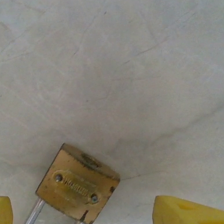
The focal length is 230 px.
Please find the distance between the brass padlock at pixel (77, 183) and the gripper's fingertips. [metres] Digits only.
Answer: 0.010
